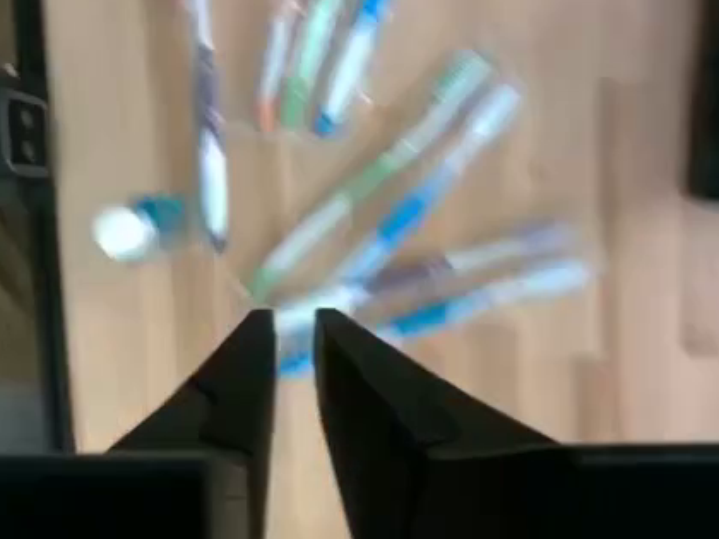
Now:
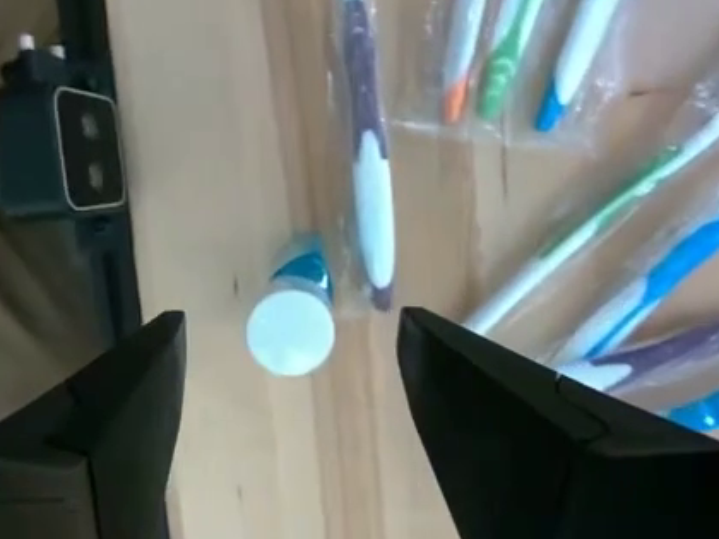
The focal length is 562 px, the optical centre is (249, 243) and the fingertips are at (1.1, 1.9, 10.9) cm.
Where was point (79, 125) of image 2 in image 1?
[20, 117]
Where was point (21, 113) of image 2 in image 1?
out of view
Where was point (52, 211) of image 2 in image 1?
[0, 172]
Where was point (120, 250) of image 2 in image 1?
[47, 205]
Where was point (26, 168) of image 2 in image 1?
out of view
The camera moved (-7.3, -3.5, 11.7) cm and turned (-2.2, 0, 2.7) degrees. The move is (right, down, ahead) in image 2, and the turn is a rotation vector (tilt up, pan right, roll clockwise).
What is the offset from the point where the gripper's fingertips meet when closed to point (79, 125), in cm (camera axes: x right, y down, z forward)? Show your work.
In image 1: (20, 117)
Lens distortion: small
Without the rotation = (20, 117) rotated by (2.2, 0, -2.7) degrees = (12, 105)
Parallax in x = 12 − 79 = -67 px
Pixels from centre = 12 − 249 = -237 px
Depth = (focal length × move right − pixels from centre × move ahead) ÷ parallax = (562 × (-7.3) − (-237) × 11.7) ÷ (-67) = (-4102.6 − (-2772.9)) ÷ (-67) = -1329.7 ÷ (-67) = 19.8 cm
Right of the camera = (x − centre x) × depth ÷ focal length = (79 − 249) × 19.8 ÷ 562 = -6.0 cm
Down from the camera = (y − centre y) × depth ÷ focal length = (125 − 243) × 19.8 ÷ 562 = -4.2 cm
Offset = (right, down, depth) − fingertips = (-6.0, -4.2, 19.8) − (1.1, 1.9, 10.9) = (-7.1, -6.1, 8.9) cm
Between the fingers? no
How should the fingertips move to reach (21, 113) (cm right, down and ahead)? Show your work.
In image 1: out of view, so can't triangulate
Depth by eye ≈ 18.2 cm
Right of the camera = (x − centre x) × depth ÷ focal length = (21 − 249) × 18.2 ÷ 562 = -7.4 cm
Down from the camera = (y − centre y) × depth ÷ focal length = (113 − 243) × 18.2 ÷ 562 = -4.2 cm
Offset = (right, down, depth) − fingertips = (-7.4, -4.2, 18.2) − (1.1, 1.9, 10.9) = (-8.5, -6.1, 7.3) cm
Between the fingers? no
